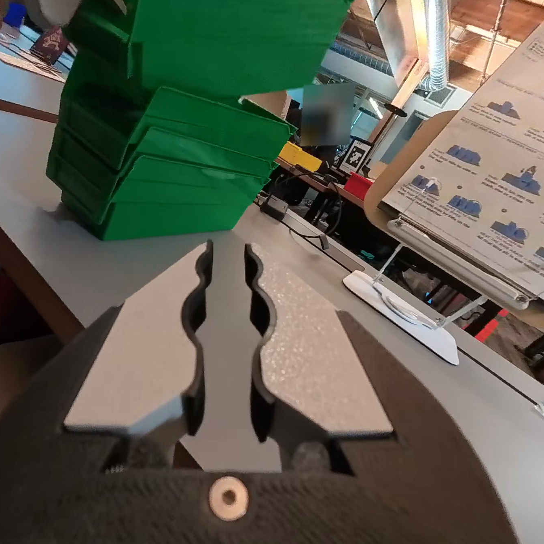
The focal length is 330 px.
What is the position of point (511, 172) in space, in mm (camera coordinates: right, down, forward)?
(355, -152, 550)

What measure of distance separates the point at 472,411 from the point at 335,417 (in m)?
0.485

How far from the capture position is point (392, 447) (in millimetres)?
64

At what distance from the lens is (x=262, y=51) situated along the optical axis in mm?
298

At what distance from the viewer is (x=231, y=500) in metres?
0.052

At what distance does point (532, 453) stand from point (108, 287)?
1.772ft

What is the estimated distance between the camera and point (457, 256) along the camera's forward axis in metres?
0.522

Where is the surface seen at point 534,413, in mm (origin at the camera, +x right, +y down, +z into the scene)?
(410, 227, 580)

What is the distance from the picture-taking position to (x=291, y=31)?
309mm

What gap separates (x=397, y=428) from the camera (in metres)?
0.068

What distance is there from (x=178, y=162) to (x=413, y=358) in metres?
0.423

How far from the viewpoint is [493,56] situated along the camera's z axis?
542.7 centimetres

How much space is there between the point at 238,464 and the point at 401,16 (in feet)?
19.363

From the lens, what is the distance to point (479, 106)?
58.7 centimetres

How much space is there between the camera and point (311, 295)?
103 mm

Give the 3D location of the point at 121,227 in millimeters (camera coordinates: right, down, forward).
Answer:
(-159, -46, 322)
